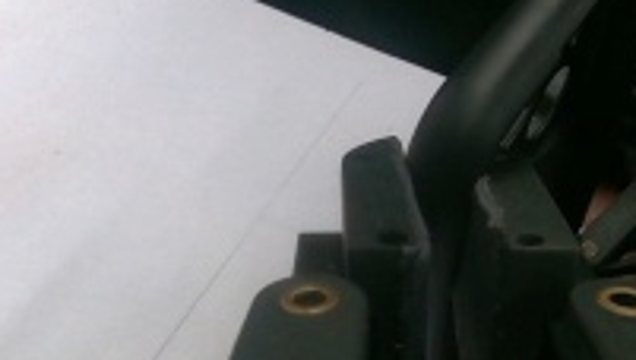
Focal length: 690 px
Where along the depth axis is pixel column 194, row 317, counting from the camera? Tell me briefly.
338 mm.
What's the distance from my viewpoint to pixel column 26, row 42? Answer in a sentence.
I'd estimate 488 mm.
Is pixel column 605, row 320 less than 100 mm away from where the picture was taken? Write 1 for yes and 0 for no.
1
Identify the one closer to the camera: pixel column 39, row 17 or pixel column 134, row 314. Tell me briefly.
pixel column 134, row 314
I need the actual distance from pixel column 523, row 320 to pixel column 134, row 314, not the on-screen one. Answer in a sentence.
They're about 276 mm apart.
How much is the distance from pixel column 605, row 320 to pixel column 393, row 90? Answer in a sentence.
I get 484 mm.
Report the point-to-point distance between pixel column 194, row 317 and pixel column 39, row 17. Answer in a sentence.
I'd say 286 mm.
